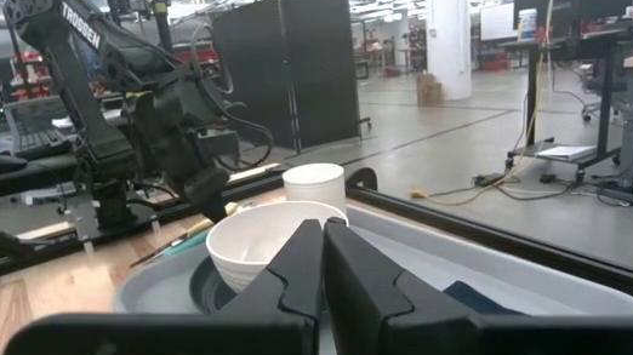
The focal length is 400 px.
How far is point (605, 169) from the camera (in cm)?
294.6
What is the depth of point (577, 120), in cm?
362.9
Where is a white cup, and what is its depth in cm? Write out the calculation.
Pixel: (314, 183)
Edge pixels: (285, 188), (343, 188)
Apparent size = 343 − 285 = 58 px
True size ≈ 7.9 cm
Distance = focal length × true size ÷ apparent size = 400 × 7.9 ÷ 58 = 54.5 cm
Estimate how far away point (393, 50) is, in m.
5.022
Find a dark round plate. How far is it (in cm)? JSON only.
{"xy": [212, 295], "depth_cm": 41.7}
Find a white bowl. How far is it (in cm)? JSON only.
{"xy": [250, 235], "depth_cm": 46.4}
